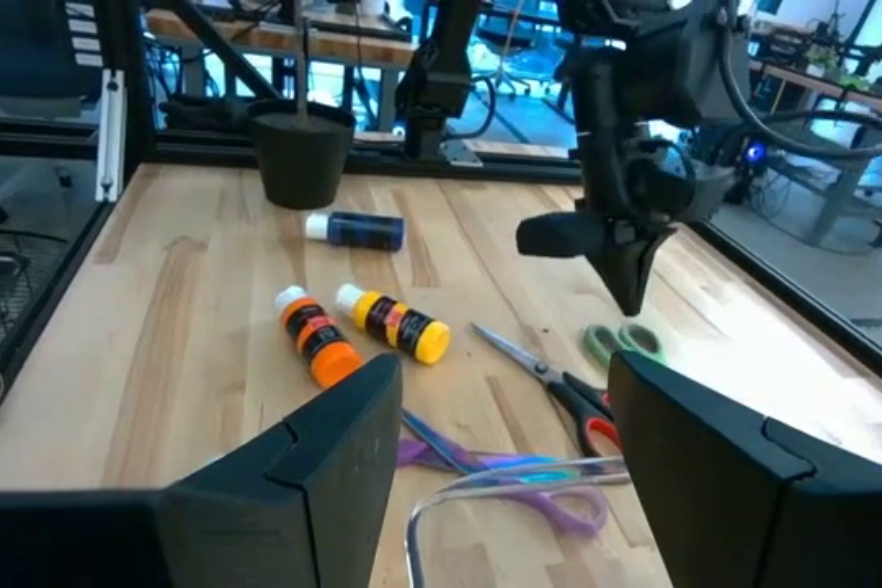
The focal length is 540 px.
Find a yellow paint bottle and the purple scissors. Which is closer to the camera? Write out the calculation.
Yellow paint bottle: at (402, 327), depth ≈ 41.7 cm
Purple scissors: at (435, 451), depth ≈ 34.9 cm
Depths: 34.9 < 41.7
Closer: purple scissors
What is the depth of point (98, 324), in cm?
39.8
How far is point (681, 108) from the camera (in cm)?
33.5
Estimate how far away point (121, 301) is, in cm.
42.5
